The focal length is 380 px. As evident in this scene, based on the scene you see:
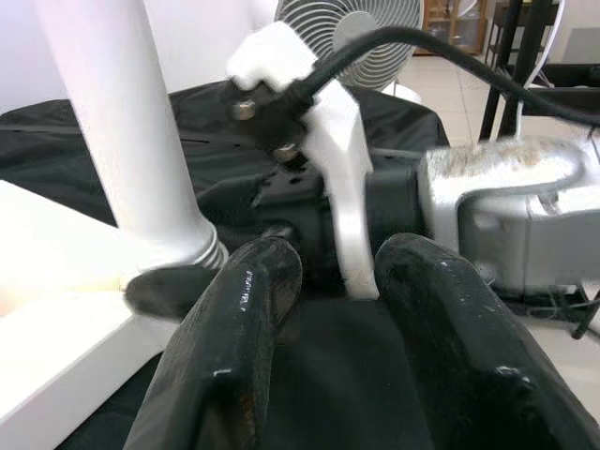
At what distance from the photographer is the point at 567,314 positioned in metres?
0.894

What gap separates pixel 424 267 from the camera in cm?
7.5

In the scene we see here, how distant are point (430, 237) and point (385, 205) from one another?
20mm

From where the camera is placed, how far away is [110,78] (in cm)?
16.6

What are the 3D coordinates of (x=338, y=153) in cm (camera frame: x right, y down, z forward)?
(1.2, -2.7, 14.0)

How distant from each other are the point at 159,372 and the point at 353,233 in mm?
97

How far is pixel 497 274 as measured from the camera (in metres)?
0.142

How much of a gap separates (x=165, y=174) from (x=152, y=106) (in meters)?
0.032

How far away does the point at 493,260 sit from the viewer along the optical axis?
0.141 metres

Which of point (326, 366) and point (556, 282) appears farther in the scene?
point (326, 366)

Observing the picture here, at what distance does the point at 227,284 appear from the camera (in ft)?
0.233

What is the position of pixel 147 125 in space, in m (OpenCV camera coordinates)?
(-0.074, -0.048, 0.179)

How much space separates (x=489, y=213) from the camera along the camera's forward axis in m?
0.134

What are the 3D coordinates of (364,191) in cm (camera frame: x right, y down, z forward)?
(2.3, -1.4, 14.9)

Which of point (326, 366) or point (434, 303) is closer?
point (434, 303)

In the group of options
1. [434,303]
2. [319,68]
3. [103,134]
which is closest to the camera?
[434,303]

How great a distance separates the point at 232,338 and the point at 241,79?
0.333 ft

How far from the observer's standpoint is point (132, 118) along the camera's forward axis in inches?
6.89

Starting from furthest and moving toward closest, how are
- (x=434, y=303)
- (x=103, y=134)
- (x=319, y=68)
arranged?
(x=103, y=134), (x=319, y=68), (x=434, y=303)

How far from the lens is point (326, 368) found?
0.216m

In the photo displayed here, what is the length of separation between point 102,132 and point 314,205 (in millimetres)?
105

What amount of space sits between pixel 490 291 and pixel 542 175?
3.29 inches

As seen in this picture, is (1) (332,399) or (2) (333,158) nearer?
(2) (333,158)
